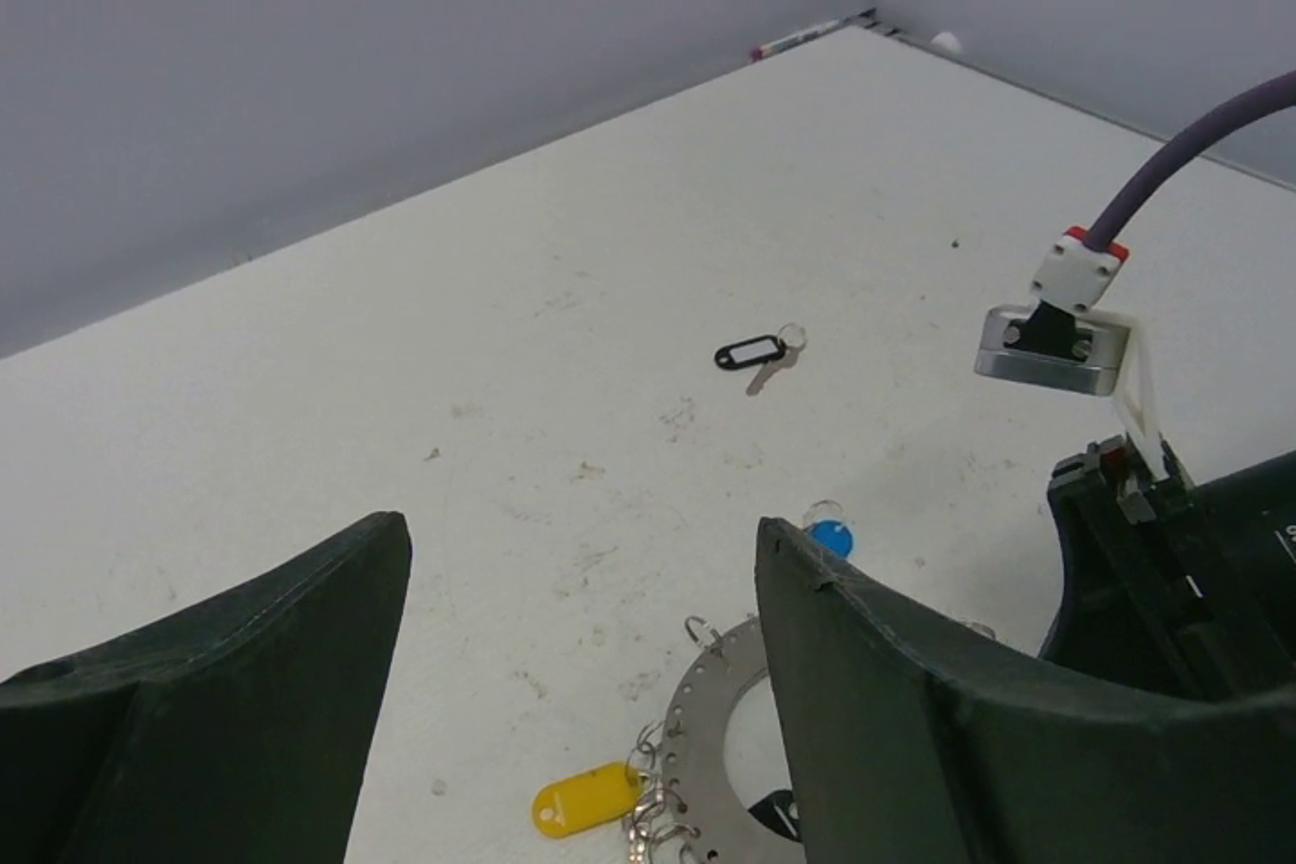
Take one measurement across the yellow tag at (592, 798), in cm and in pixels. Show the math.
Actual size ~ 4.8 cm
Edges: (531, 819), (639, 783)
Apparent size = sqrt((639 - 531)**2 + (819 - 783)**2) = 114 px
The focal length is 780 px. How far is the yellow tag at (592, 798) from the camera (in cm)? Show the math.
Distance from the camera = focal length * actual size / apparent size = 780 * 4.8 / 114 = 32.8 cm
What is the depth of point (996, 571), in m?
0.395
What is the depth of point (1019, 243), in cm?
57.3
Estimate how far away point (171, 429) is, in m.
0.507
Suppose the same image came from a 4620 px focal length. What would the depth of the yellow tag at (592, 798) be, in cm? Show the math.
Distance from the camera = focal length * actual size / apparent size = 4620 * 4.8 / 114 = 194.5 cm
